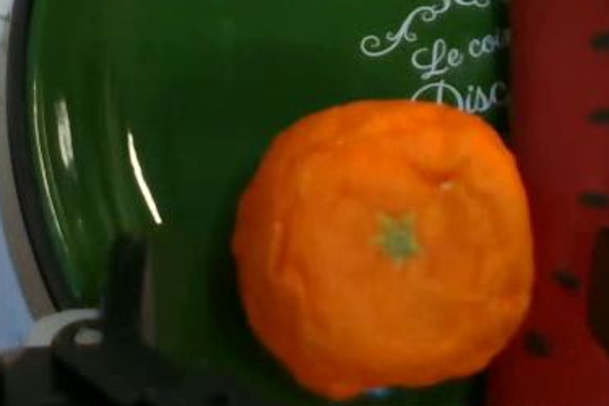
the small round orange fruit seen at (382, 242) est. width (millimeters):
60
